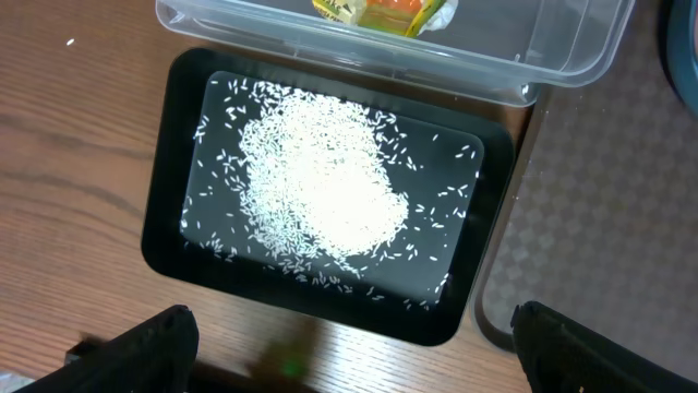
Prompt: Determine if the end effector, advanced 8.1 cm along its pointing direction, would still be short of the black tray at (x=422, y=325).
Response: yes

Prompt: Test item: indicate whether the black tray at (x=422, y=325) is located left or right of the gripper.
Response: right

